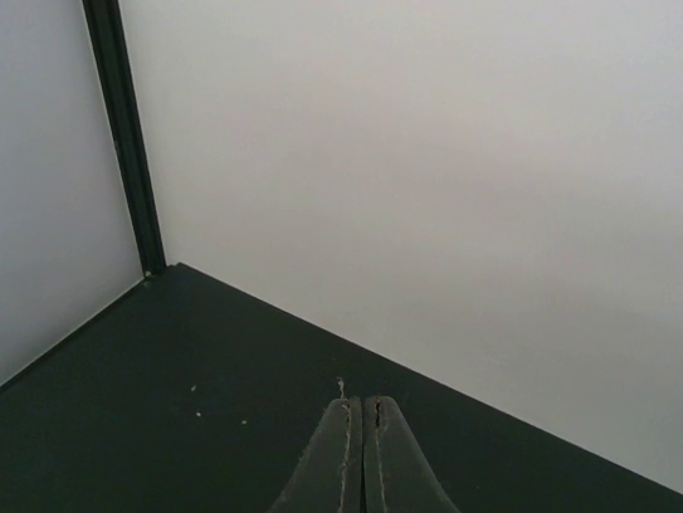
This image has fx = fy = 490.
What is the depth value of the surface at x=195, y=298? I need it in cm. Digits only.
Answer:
76.3
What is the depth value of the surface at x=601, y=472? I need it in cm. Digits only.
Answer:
59.0
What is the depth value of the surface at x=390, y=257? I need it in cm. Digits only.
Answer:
59.4
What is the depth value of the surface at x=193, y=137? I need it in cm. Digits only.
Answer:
64.7
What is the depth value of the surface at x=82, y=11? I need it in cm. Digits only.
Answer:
58.0
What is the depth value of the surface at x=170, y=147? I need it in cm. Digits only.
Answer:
68.1
